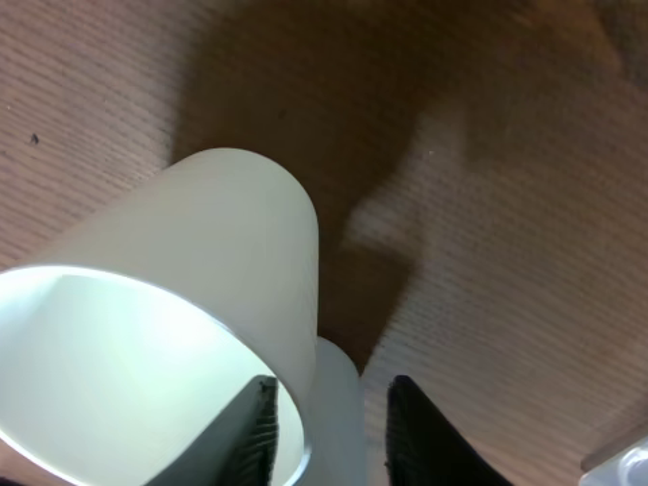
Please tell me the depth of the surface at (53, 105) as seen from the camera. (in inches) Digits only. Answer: 5.6
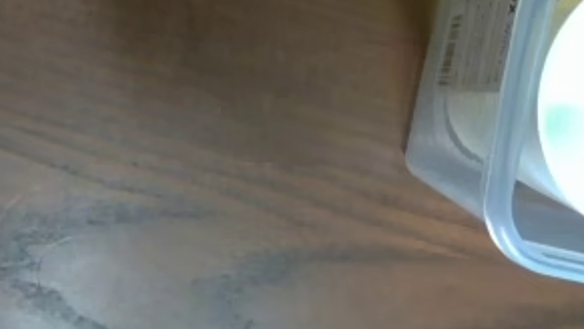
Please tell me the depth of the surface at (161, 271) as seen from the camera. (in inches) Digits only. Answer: 10.3
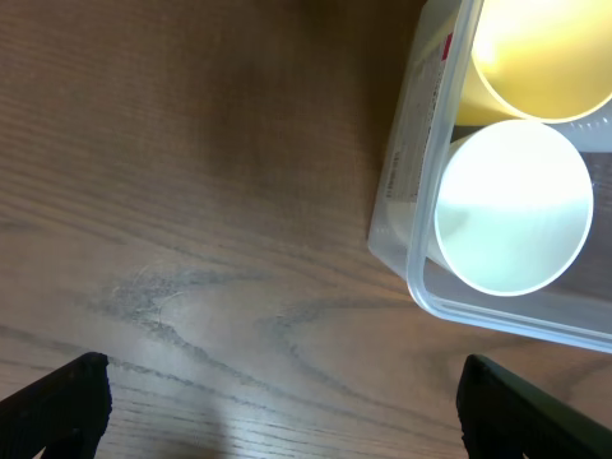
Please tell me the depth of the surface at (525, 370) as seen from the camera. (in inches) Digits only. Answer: 11.8
